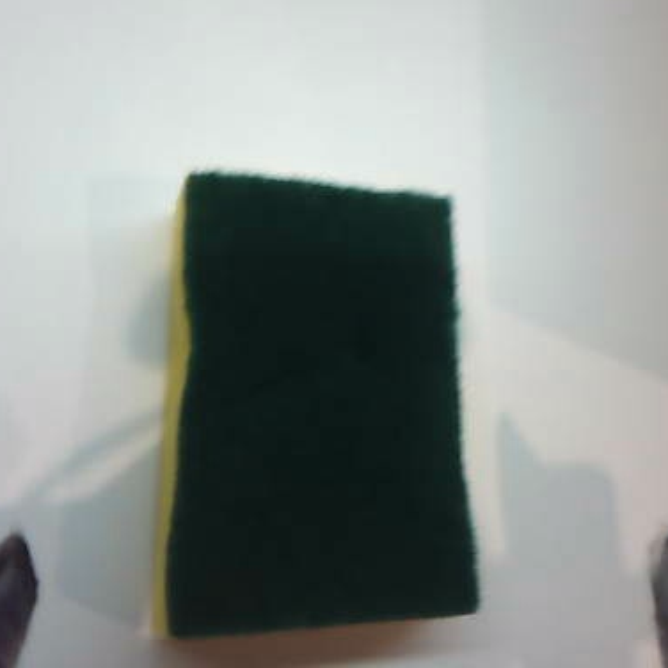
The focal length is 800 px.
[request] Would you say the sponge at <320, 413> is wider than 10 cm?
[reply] no
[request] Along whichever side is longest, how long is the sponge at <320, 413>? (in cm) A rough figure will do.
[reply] 10 cm
